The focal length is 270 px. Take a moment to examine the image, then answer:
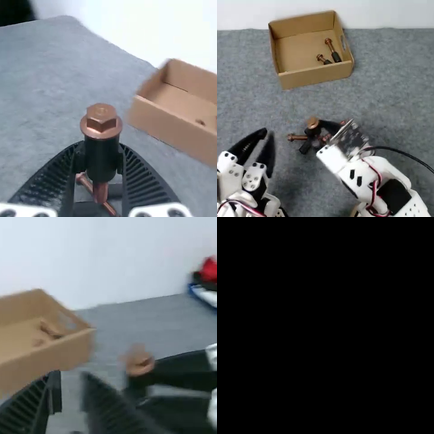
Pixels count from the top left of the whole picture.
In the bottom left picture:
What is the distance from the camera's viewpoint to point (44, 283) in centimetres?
56.6

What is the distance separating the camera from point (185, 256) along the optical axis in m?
0.725

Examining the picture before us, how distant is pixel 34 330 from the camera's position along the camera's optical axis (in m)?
0.540

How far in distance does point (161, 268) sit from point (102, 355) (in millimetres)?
320

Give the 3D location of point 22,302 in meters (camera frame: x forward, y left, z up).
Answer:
(0.542, 0.178, 0.048)

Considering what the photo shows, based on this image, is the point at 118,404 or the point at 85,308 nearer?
the point at 118,404

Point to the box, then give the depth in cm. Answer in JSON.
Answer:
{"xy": [40, 354], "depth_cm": 39.3}

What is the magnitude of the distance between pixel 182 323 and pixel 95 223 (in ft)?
0.962

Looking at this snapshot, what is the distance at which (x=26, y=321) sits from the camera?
56.3 centimetres

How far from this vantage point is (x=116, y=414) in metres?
0.093

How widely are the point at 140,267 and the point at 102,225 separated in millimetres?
153

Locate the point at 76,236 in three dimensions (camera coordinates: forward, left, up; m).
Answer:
(0.550, 0.066, 0.182)

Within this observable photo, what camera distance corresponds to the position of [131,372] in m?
0.188

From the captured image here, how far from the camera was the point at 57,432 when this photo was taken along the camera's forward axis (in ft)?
1.148

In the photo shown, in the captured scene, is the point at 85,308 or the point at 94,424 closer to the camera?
the point at 94,424

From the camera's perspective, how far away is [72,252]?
56.3cm

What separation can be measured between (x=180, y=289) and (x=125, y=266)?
0.689ft

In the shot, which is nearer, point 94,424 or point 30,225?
point 94,424
